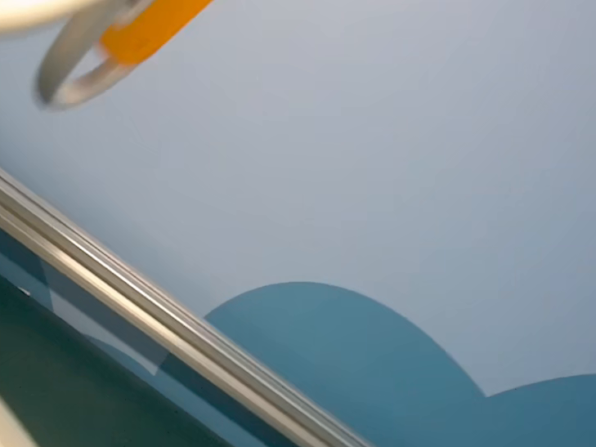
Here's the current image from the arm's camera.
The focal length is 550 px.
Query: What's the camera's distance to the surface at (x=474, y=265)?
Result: 526mm
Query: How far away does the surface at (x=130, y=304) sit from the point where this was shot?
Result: 453mm
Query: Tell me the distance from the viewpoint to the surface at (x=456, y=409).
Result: 558mm
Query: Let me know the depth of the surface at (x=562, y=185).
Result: 516mm
